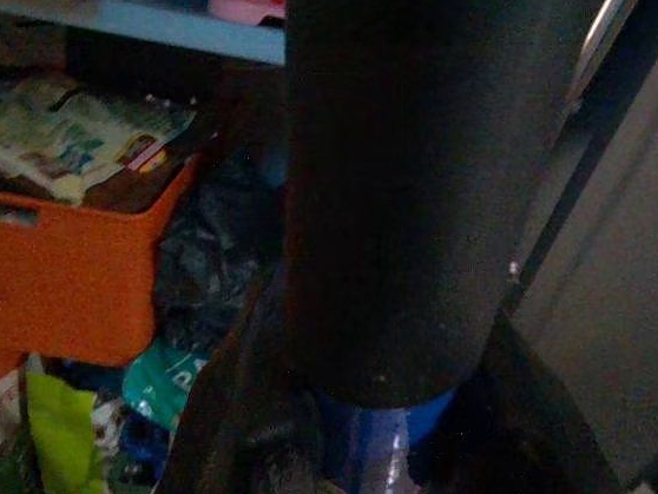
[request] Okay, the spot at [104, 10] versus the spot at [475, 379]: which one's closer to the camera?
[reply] The spot at [475, 379].
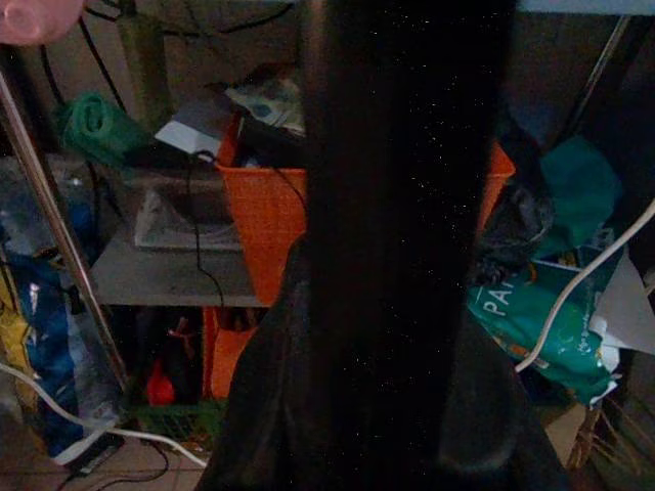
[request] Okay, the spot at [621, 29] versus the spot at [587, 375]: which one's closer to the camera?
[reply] The spot at [587, 375].
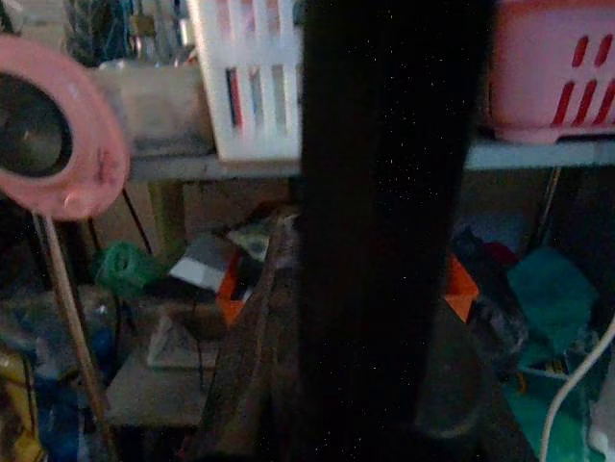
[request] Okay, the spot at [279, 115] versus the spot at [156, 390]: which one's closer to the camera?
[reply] The spot at [279, 115].
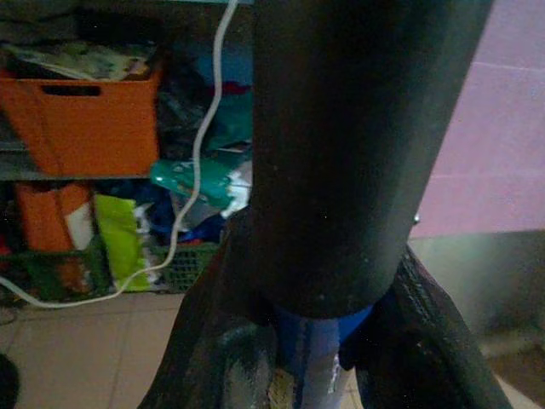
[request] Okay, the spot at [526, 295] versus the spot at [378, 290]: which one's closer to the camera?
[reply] The spot at [378, 290].
